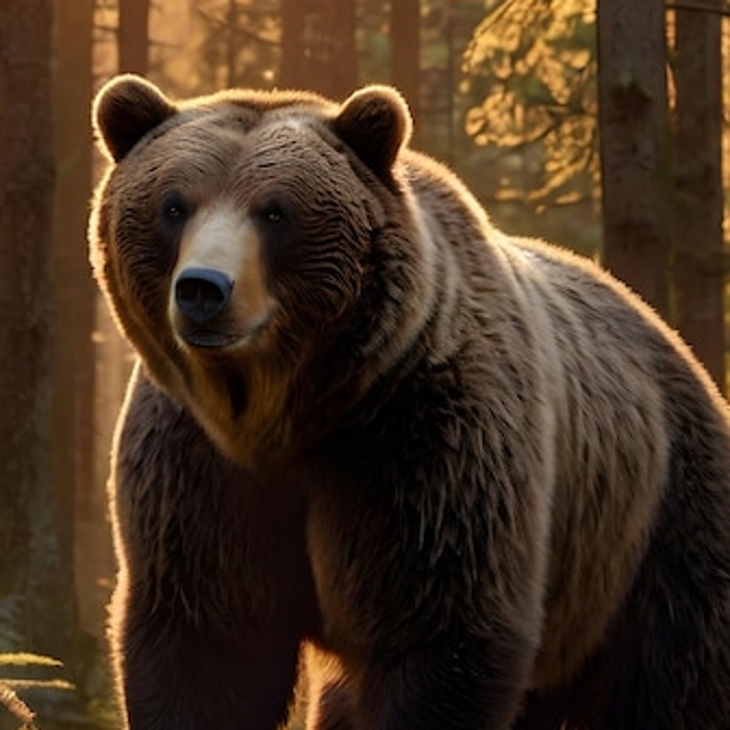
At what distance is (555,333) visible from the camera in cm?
632

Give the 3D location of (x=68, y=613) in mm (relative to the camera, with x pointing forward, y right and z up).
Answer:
(10711, -1968, -1650)

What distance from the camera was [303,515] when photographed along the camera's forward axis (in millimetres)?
5392

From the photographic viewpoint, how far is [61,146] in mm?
14565

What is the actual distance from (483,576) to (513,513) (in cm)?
26

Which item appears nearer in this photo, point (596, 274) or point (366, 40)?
point (596, 274)

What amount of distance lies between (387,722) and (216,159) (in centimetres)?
188

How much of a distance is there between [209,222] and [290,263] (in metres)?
0.29

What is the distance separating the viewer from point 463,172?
1073 inches

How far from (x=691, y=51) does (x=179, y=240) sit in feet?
32.4

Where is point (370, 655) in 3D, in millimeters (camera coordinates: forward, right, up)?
(5242, 17, -937)

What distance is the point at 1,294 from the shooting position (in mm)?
10354

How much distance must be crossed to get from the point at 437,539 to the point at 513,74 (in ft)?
35.7

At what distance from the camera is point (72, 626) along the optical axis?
10.8 meters

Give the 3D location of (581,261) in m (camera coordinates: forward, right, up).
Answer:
(7.27, 0.97, 0.46)

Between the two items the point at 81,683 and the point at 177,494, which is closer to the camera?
the point at 177,494

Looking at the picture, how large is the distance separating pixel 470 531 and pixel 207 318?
44.9 inches

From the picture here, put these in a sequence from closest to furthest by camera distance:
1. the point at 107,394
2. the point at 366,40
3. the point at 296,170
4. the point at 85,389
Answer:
the point at 296,170 < the point at 85,389 < the point at 366,40 < the point at 107,394

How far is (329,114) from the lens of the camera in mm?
5600

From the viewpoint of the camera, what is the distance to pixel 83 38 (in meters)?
15.5

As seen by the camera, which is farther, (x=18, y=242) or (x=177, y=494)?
(x=18, y=242)

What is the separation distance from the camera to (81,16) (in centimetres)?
1539

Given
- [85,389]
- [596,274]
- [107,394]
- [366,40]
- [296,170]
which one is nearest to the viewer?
[296,170]
